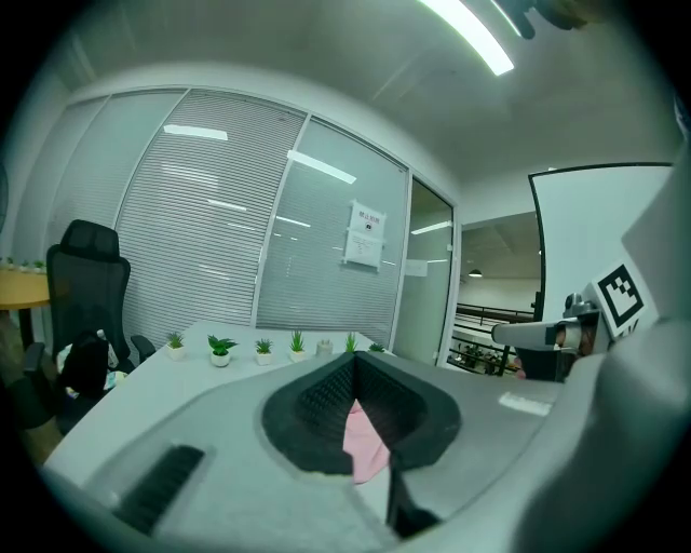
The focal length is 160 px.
Is pixel (484, 206) set back farther from the camera than pixel (268, 298)?
Answer:
yep
Compute the depth of pixel (451, 285) in camera coordinates. Reply in plain English.
Answer:
Somewhere near 1.88 m.
Out of pixel (245, 392) and pixel (384, 215), which is closer in? Reply in plain English.
Answer:
pixel (245, 392)
Could you estimate how far pixel (243, 317) is from the camera? Reply in plain English.
Answer:
I'd estimate 0.85 m.
